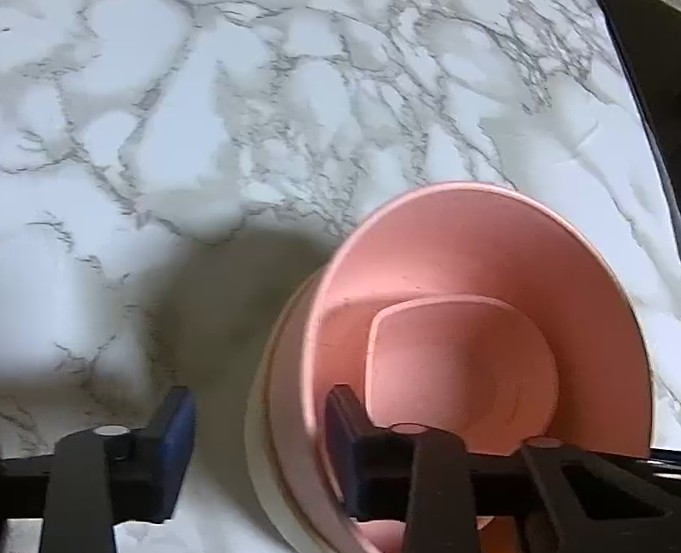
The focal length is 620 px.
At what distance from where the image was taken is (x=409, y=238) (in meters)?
0.176

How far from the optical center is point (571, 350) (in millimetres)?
175

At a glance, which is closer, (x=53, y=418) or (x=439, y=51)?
(x=53, y=418)

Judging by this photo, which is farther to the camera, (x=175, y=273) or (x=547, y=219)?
(x=175, y=273)

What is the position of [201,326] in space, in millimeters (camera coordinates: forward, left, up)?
(235, 53, -19)

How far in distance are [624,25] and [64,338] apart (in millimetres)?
473

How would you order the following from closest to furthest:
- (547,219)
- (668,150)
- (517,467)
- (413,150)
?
(517,467), (547,219), (413,150), (668,150)

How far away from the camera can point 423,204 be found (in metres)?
0.168

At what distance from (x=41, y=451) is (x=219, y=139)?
15.7 centimetres

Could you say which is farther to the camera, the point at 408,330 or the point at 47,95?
the point at 47,95

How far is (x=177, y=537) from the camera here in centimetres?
20.0

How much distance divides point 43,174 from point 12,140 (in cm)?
2.4

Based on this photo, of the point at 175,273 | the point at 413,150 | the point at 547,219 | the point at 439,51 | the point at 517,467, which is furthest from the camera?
the point at 439,51

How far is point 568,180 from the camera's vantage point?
343 millimetres

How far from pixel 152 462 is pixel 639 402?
0.129 meters

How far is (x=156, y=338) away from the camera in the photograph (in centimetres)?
22.8

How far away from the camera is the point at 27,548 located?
0.178 metres

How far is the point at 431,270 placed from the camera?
0.185 m

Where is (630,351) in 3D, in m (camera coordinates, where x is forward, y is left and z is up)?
(0.161, -0.082, -0.021)

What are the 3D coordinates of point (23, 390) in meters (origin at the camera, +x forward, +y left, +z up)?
(0.202, 0.112, -0.042)

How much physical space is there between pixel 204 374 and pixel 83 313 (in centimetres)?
5.2

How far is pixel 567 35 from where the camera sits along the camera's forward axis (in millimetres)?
421

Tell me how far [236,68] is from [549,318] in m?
0.202
